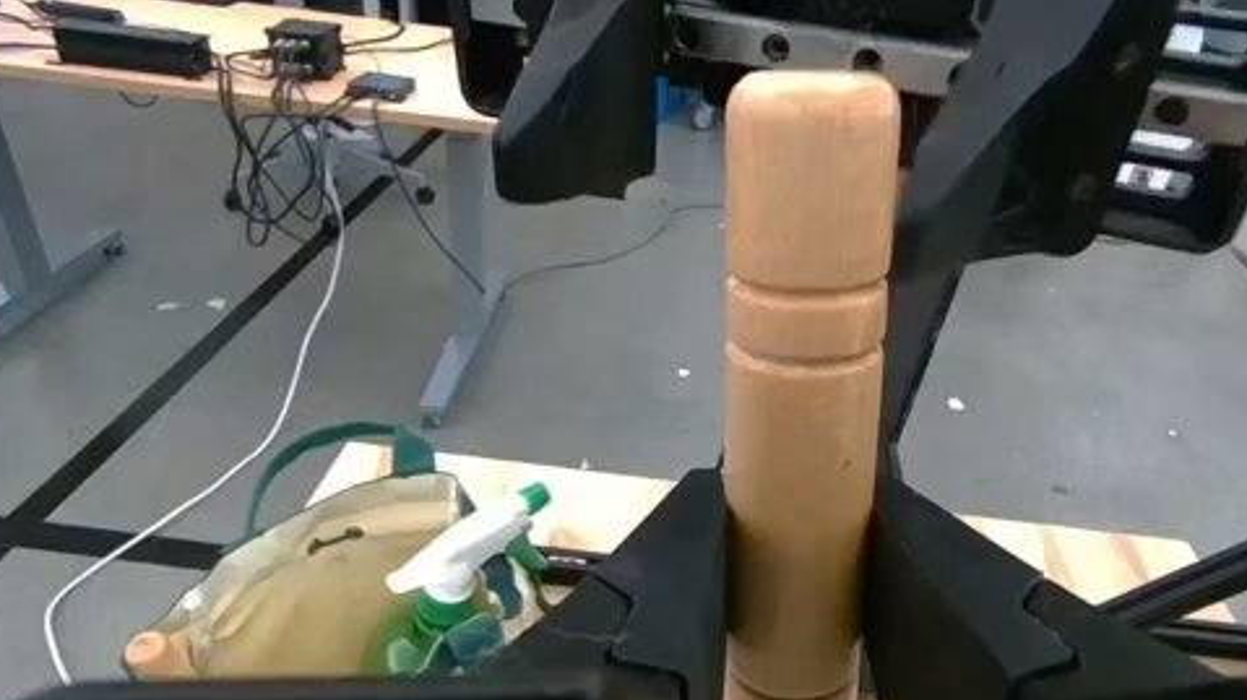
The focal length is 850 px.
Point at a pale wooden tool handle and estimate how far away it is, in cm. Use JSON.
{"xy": [810, 118], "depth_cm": 7.5}
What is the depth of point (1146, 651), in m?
0.062
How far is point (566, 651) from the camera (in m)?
0.063
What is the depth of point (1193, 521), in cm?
212.9
